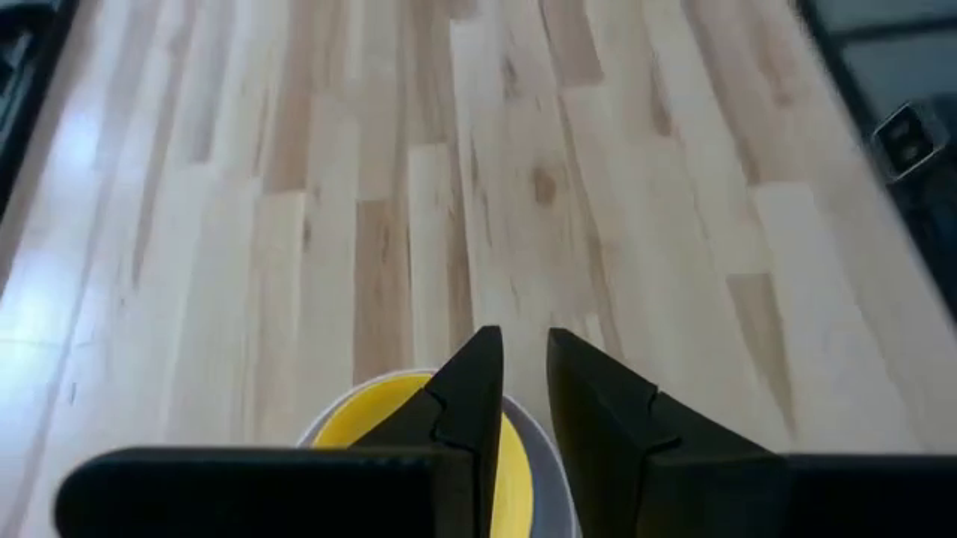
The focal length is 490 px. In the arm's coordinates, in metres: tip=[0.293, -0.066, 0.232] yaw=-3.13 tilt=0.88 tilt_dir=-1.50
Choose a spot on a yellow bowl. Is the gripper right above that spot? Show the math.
Yellow bowl: pixel (380, 398)
Going straight down, the gripper lands at: (524, 463)
Error right in the picture: about -0.076 m
Error up in the picture: about 0.035 m
Picture right, in the arm's axes = (cos(yaw), sin(yaw)) = (cos(-3.13), sin(-3.13)) = (-1.000, -0.012)
Picture up, in the arm's axes = (-sin(yaw), cos(yaw)) = (0.012, -1.000)
Move = error right * picture right + error up * picture up = -0.076 * (-1.000, -0.012) + 0.035 * (0.012, -1.000) = (0.076, -0.034) m
Goal = tip + move = (0.293, -0.066) + (0.076, -0.034) = (0.369, -0.100) m
Length of the move = sqrt(0.076^2 + (-0.034)^2) = 0.083 m
Lined up (within 0.02 m)? 0.083 >= 0.02, so no
